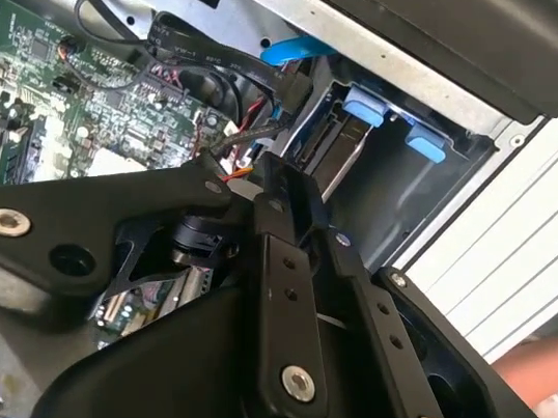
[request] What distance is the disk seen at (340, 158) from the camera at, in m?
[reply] approx. 0.182 m
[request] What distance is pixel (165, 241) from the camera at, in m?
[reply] approx. 0.103 m
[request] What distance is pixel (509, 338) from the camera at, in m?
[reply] approx. 0.452 m
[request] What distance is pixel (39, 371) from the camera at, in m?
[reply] approx. 0.061 m
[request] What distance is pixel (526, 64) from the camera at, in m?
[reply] approx. 0.139 m
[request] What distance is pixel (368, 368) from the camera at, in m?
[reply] approx. 0.081 m
